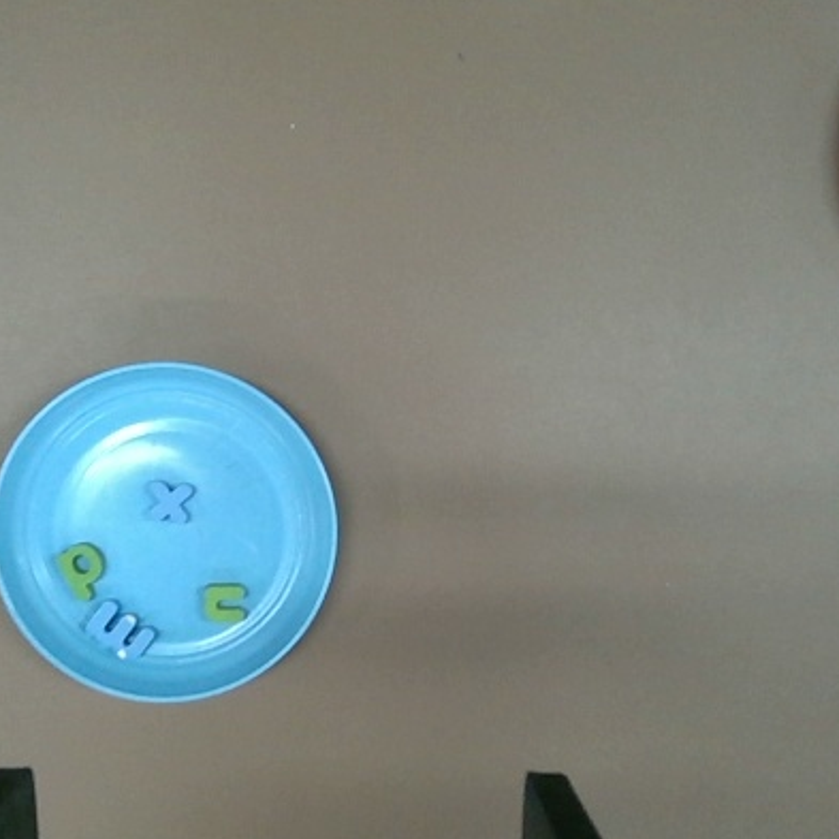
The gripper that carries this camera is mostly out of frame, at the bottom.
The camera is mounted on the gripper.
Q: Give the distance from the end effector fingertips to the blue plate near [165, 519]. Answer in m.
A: It measures 0.351 meters.
